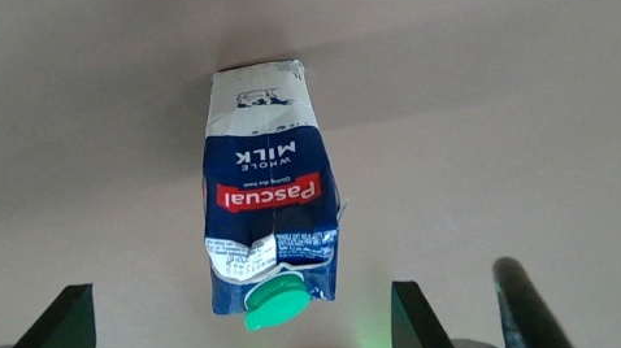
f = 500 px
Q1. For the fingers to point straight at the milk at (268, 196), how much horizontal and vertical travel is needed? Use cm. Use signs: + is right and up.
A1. (0.8, 0.2)

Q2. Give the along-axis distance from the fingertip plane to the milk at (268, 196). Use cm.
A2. 9.7

